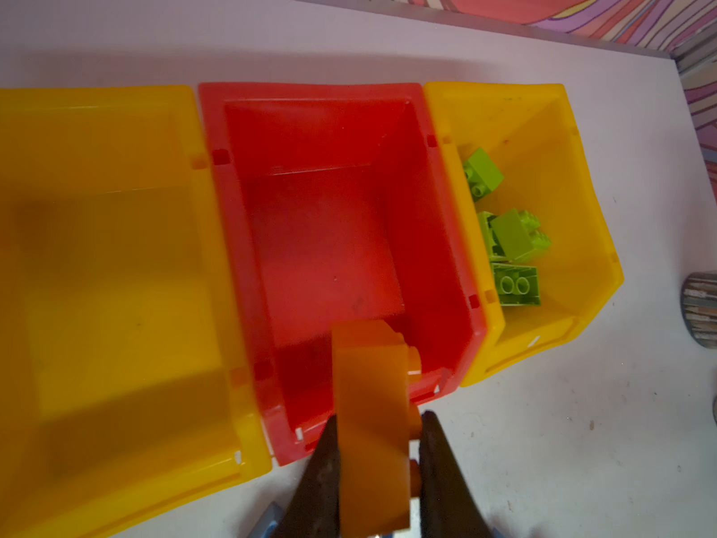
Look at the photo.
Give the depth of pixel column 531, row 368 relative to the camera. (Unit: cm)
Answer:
26.3 cm
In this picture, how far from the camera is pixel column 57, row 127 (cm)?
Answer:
13.0 cm
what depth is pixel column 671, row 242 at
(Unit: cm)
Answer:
34.5 cm
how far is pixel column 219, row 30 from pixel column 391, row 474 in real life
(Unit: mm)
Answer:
287 mm
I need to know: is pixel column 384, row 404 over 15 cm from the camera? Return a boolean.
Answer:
false
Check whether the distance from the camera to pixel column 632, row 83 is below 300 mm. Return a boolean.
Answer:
false
